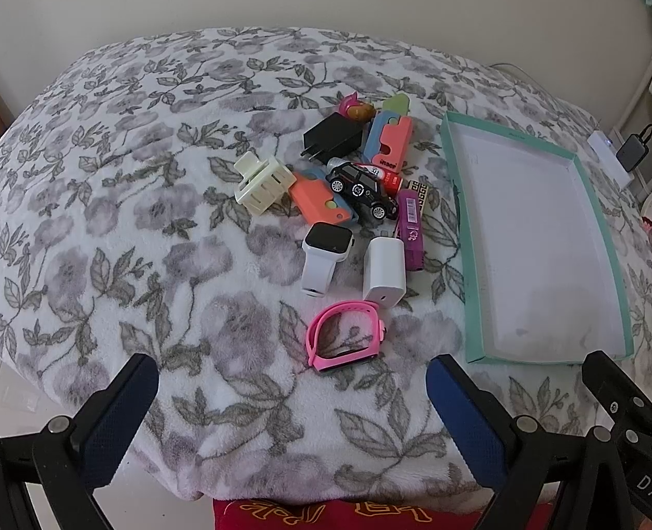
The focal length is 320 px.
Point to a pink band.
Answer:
[346, 333]

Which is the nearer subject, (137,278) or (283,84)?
(137,278)

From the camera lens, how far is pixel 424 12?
44.4cm

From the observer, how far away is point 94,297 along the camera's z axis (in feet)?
0.794

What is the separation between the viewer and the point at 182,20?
19.86 inches

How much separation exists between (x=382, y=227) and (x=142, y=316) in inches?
9.13

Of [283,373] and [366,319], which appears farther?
[366,319]

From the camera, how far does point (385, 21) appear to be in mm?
478

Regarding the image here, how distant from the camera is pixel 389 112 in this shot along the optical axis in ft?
1.020

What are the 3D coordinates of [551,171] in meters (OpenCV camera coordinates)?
(0.326, -0.130, 0.355)

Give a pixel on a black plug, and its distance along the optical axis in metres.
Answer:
(333, 138), 0.312 metres

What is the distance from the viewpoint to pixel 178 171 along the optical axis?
313mm

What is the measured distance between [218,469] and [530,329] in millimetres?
293

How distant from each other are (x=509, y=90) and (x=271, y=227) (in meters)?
0.508

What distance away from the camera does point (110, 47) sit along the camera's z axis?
511mm

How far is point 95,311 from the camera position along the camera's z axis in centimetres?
23.6

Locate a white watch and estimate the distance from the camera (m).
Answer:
[322, 257], 0.225 m

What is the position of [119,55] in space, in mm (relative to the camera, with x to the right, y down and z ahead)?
(-440, -472, 477)

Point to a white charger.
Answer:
[385,270]

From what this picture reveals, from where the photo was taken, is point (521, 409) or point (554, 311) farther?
point (554, 311)

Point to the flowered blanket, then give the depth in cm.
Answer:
(96, 241), 26.9 cm

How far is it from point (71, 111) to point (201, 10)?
13.90 inches

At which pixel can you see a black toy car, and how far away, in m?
(361,188), 0.275 m
